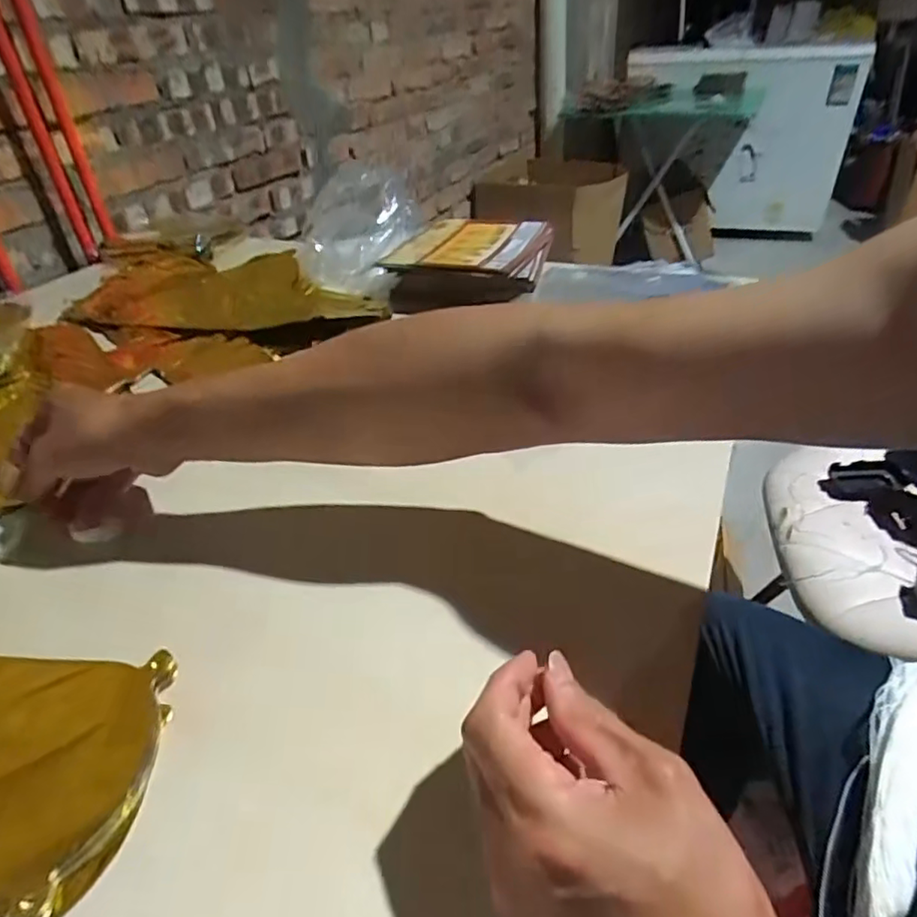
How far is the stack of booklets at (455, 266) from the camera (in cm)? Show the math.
Opposite edges: (379, 262), (551, 241)
True size ≈ 22.3 cm
Size in the image = √((551 - 379)² + (262 - 241)²) = 173 px
Focal length ≈ 590 px
Distance = focal length × true size / size in the image = 590 × 22.3 / 173 = 76.1 cm
